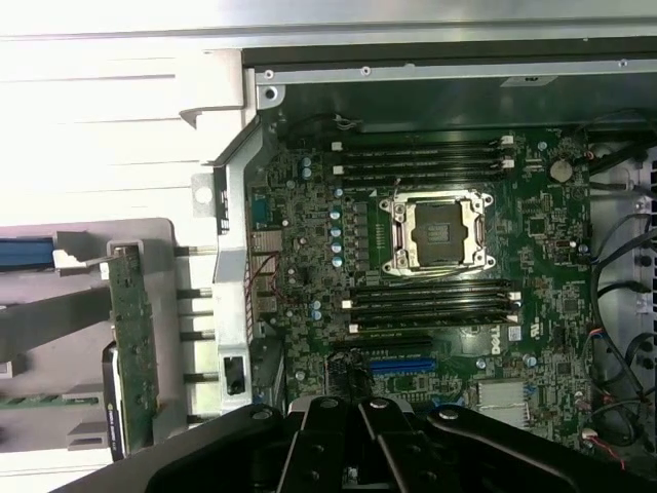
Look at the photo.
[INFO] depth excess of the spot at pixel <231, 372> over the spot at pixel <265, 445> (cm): 11.5
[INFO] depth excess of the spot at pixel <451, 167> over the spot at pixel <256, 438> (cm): 26.4
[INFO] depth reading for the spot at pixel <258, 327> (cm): 33.2
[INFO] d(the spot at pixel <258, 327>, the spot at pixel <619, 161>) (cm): 36.5
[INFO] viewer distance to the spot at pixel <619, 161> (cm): 37.6
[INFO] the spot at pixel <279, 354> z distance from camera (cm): 33.1
